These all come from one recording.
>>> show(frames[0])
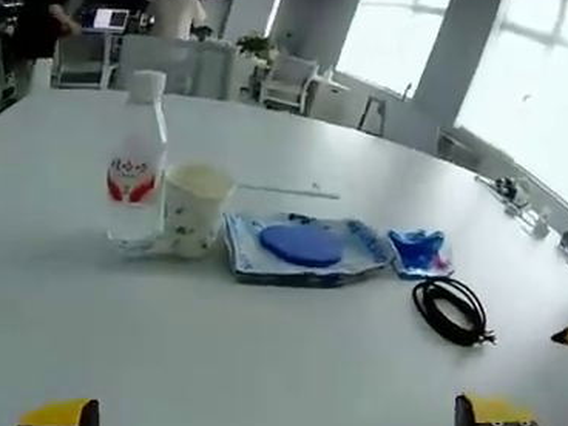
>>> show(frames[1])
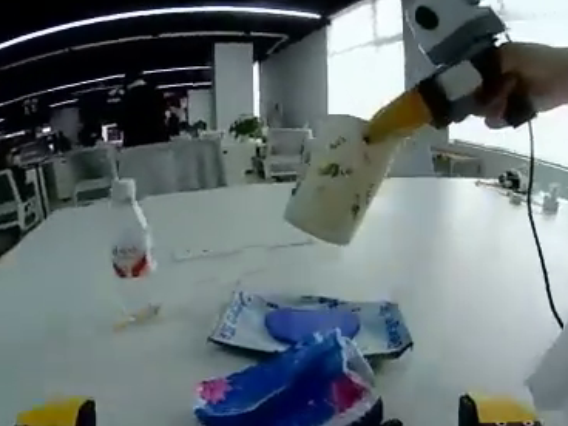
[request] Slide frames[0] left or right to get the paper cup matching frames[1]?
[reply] right
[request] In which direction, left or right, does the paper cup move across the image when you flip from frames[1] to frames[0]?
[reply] left
